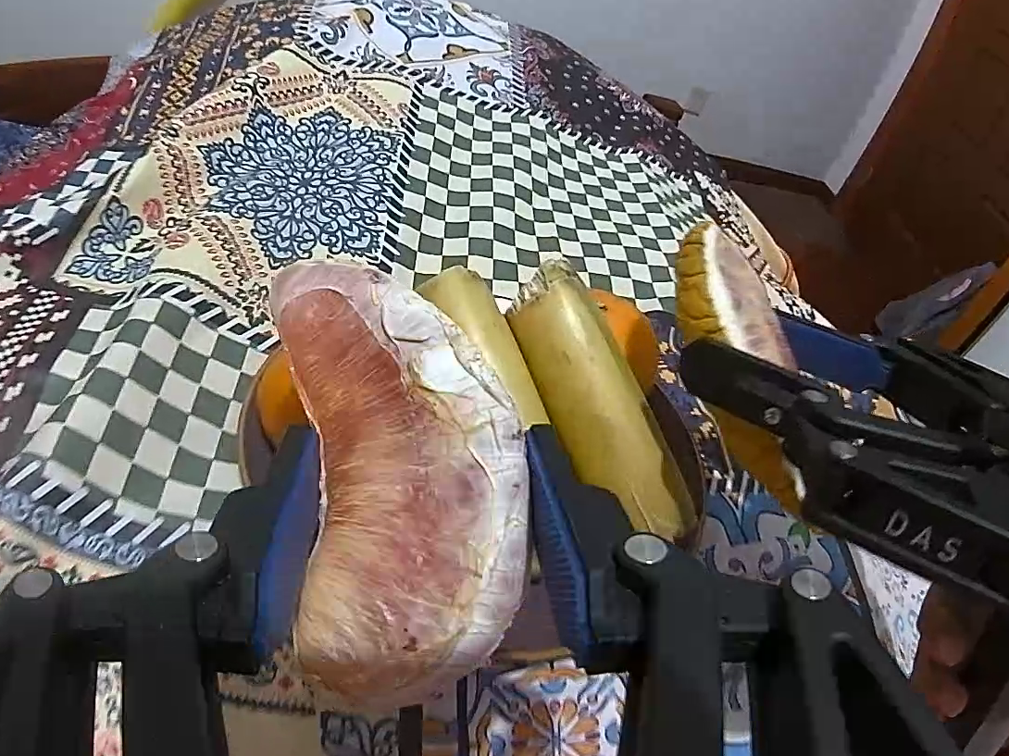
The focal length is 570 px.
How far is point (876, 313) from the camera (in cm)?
145.2
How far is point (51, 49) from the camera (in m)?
1.074
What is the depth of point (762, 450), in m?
0.145
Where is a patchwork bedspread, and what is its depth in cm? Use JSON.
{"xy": [40, 399], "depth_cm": 18.4}
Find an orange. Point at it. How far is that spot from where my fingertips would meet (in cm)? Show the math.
Where the fingertips would meet: at (423, 444), depth ≈ 13.1 cm
Orange: at (631, 328), depth ≈ 23.2 cm
Ahead = object depth - fingertip depth = 23.2 - 13.1 = 10.1 cm
Right of the fingertips ≈ 8.9 cm
Down from the fingertips ≈ -2.1 cm
Total distance = √(ahead² + right² + down²) = √(10.1² + 8.9² + (-2.1)²) = 13.6 cm
